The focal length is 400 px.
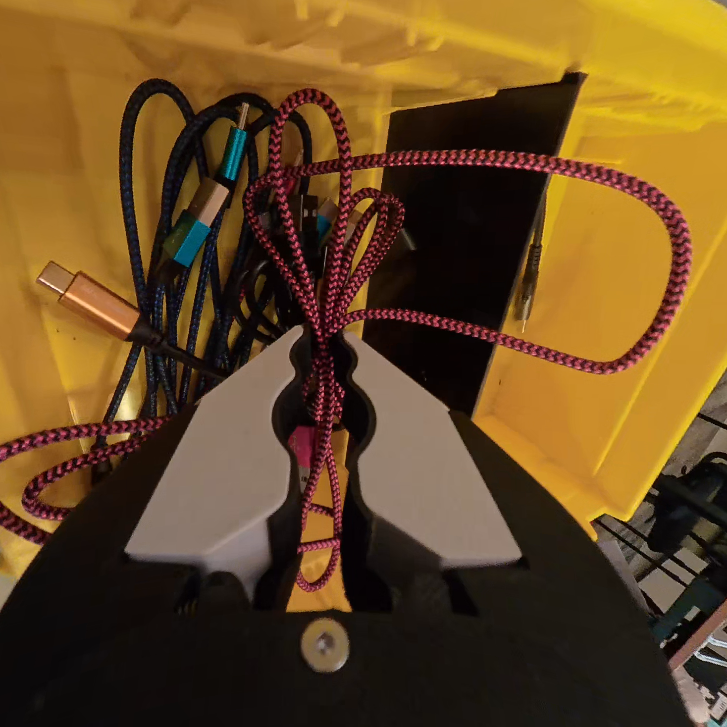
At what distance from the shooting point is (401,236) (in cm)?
15.8

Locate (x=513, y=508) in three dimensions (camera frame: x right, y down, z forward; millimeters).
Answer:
(26, 26, 75)

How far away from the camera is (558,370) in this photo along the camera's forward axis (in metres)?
0.267

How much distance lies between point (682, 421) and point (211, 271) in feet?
0.787

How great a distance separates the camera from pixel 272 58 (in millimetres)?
92

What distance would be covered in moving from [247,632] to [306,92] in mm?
118

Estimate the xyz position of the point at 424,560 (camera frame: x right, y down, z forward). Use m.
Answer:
(0.009, 0.032, 0.065)

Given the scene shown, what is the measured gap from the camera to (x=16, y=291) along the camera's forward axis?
10.3cm

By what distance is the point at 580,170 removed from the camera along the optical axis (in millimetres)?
110

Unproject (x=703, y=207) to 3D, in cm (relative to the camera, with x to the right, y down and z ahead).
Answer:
(15.1, -7.0, 19.8)

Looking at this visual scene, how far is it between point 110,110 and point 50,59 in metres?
0.019

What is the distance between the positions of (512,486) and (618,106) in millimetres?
142

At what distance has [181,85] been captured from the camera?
113 millimetres

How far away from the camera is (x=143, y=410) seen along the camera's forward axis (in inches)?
5.78

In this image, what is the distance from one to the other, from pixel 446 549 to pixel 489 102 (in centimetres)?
12.1

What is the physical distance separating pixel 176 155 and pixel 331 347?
2.94 inches

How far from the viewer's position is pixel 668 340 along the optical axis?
21.9cm

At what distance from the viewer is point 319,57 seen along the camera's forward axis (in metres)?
0.093
